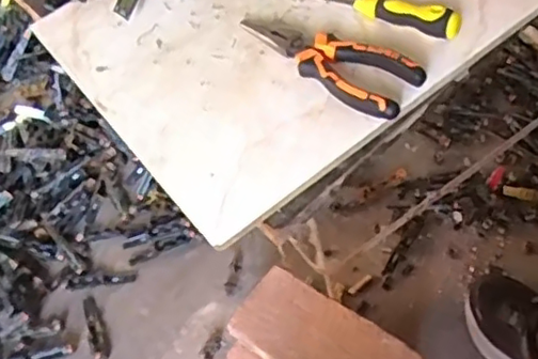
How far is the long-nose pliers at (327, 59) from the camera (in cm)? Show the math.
Opposite edges: (243, 20), (421, 86)
Real size across the line of sight ≈ 14.5 cm
Size in the image = √((421 - 243)² + (86 - 20)²) = 190 px
Focal length ≈ 670 px
Distance = focal length × real size / size in the image = 670 × 14.5 / 190 = 51.1 cm
